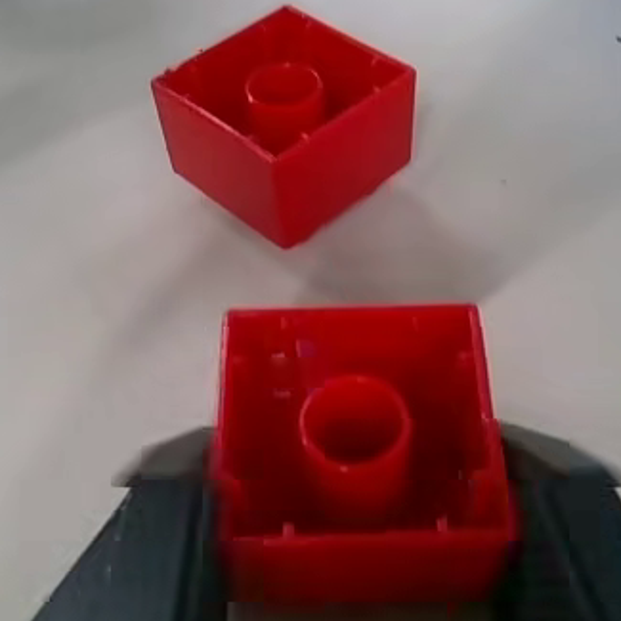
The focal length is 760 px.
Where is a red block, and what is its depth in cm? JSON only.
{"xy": [289, 119], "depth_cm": 12.3}
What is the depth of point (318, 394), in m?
0.086
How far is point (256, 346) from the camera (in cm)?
9.2
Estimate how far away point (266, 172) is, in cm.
11.5
